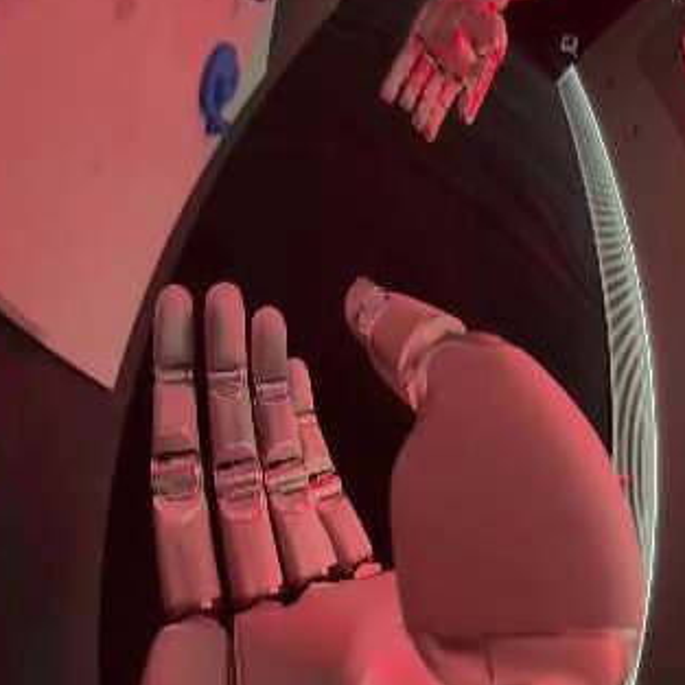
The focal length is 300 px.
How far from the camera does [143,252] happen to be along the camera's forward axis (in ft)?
0.772

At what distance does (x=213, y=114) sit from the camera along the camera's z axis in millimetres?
260

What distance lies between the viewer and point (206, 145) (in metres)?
0.292

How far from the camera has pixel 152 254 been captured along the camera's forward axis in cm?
25.5
